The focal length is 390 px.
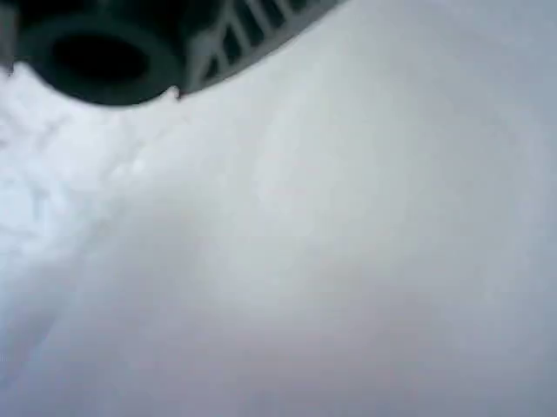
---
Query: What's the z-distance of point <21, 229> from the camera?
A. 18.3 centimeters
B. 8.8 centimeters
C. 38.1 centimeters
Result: A
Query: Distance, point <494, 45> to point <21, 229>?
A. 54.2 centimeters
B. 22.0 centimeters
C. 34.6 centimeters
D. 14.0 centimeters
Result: B
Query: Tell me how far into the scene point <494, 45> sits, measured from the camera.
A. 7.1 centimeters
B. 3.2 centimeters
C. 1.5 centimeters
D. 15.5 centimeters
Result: D
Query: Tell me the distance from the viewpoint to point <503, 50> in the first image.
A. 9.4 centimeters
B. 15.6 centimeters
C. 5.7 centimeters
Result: B
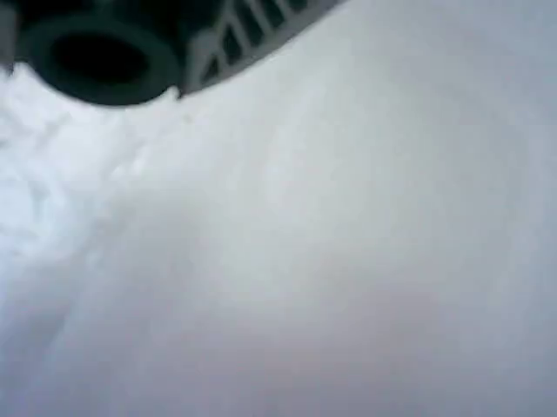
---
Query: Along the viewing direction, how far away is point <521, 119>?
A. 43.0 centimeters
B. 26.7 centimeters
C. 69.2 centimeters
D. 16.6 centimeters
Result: D
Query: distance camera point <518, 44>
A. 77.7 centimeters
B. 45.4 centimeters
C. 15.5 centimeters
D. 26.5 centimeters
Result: C
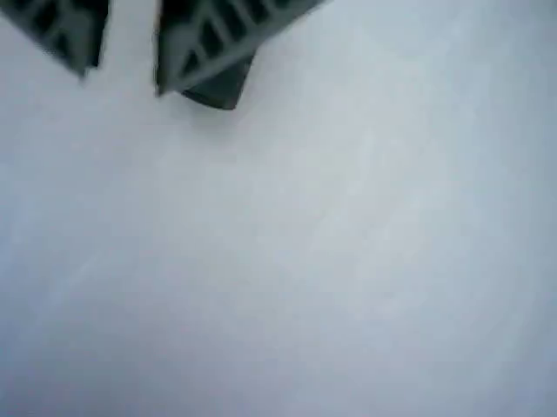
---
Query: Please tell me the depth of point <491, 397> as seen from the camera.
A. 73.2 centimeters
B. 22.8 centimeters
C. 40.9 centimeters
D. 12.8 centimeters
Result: B
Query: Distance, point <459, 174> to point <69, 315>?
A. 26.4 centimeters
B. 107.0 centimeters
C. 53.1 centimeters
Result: A
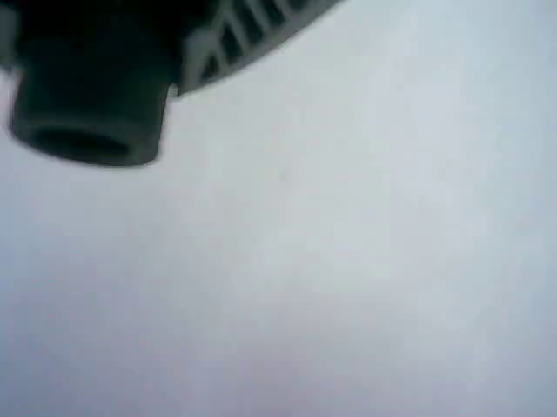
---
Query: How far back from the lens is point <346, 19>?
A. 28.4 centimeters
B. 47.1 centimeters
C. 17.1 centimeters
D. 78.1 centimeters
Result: C
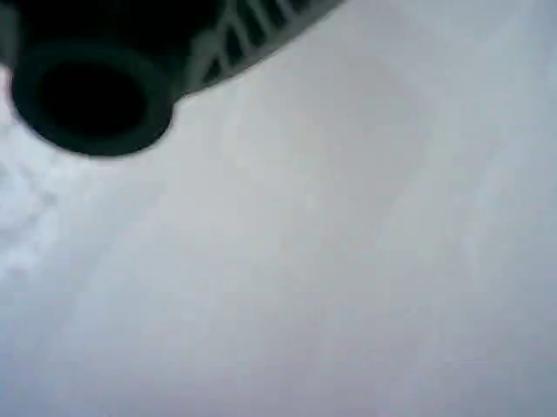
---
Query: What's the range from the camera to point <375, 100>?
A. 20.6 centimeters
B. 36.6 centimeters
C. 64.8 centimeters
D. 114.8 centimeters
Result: A
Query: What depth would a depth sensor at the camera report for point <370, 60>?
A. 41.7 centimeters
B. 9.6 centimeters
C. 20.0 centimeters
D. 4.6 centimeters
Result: C
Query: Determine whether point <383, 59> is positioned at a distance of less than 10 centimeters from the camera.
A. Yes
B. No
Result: B
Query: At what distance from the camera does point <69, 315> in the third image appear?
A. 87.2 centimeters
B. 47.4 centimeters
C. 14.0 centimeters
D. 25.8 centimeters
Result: D
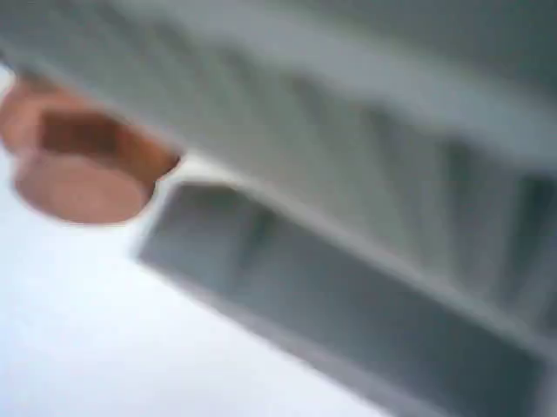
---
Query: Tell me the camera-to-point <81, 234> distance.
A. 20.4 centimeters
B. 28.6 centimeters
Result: B
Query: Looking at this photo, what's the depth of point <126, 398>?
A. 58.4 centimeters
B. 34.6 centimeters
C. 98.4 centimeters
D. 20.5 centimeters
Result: D
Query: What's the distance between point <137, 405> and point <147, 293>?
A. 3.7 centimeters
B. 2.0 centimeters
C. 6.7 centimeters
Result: C
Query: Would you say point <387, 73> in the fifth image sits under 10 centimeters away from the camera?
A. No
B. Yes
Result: A
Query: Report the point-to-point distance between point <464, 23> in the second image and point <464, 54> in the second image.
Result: 1.1 centimeters
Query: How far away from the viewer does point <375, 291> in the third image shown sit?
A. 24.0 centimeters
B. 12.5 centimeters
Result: A
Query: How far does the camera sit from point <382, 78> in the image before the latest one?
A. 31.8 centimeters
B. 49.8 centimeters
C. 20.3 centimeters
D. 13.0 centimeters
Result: C
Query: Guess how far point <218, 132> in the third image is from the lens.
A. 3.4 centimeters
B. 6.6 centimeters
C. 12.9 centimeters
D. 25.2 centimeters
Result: D
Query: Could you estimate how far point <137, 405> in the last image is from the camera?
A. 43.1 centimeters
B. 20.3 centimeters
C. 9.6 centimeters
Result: B
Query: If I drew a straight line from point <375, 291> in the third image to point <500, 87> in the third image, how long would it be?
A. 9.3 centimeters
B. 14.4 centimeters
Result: B
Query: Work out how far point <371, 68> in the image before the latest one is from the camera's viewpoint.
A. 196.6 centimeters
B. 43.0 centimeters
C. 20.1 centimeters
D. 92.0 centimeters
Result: C
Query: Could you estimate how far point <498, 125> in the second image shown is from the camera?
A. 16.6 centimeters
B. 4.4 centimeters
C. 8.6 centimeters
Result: A
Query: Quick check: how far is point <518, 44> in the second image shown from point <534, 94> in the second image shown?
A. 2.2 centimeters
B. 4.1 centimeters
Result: A
